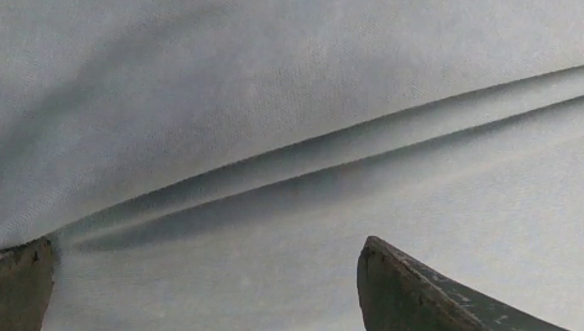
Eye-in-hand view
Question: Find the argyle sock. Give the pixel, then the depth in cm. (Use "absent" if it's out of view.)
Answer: absent

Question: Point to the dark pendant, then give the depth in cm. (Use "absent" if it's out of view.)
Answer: absent

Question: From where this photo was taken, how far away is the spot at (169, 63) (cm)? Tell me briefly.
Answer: Its depth is about 13.7 centimetres.

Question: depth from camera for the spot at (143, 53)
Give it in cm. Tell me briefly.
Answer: Roughly 13.2 centimetres from the viewpoint.

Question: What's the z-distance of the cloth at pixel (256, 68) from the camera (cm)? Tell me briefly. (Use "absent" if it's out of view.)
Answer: 14.7 centimetres from the camera.

